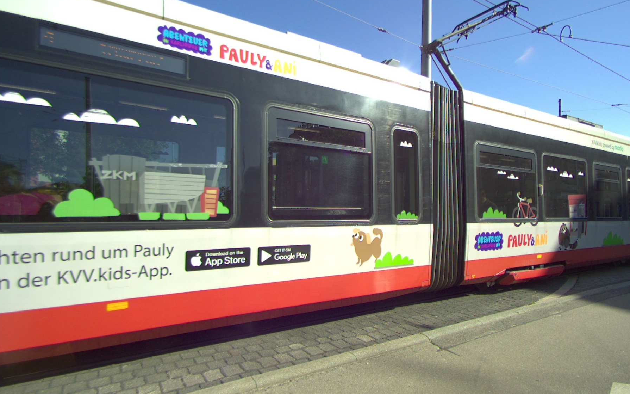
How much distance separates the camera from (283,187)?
3.71 metres

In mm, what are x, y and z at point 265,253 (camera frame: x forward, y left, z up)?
(3552, 503, -556)

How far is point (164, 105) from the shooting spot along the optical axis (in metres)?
4.77

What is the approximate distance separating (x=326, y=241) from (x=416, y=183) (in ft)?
6.72

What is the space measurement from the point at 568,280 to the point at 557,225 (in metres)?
1.13

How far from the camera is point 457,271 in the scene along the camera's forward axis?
5456 mm

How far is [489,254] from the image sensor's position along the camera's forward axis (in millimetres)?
5650

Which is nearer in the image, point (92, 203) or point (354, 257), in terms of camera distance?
point (92, 203)

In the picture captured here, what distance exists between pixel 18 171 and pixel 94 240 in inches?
27.3

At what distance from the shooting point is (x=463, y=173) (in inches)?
217

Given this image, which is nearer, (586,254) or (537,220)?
(537,220)

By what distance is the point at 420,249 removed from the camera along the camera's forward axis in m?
4.83

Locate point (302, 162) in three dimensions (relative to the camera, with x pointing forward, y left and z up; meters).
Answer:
(6.50, 0.23, 0.61)

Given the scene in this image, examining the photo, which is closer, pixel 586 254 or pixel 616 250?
pixel 586 254

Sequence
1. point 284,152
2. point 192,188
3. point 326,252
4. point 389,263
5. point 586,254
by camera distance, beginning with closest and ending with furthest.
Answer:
point 192,188 → point 284,152 → point 326,252 → point 389,263 → point 586,254

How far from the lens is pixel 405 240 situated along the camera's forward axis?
184 inches

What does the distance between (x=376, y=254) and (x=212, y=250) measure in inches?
81.3

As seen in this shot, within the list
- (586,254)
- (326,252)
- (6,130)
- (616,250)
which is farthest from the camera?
(616,250)

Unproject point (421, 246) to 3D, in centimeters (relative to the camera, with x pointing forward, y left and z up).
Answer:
(483, -149, -67)

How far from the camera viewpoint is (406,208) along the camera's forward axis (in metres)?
4.75

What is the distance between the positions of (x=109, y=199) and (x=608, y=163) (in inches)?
400

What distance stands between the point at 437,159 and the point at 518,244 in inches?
96.8

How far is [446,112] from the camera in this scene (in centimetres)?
538
